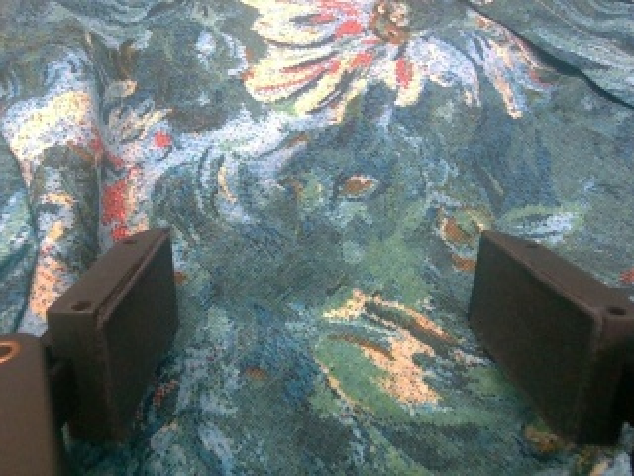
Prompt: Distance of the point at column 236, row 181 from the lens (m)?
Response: 0.121 m

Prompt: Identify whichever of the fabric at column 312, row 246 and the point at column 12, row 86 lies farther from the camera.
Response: the point at column 12, row 86

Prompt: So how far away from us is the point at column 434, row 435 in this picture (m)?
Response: 0.094 m

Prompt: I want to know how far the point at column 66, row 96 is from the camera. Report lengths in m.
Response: 0.127 m

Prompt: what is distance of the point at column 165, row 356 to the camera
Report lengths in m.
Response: 0.097 m

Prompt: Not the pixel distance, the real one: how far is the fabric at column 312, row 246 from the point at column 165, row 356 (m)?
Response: 0.045 m

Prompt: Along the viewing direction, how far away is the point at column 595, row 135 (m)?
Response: 0.137 m

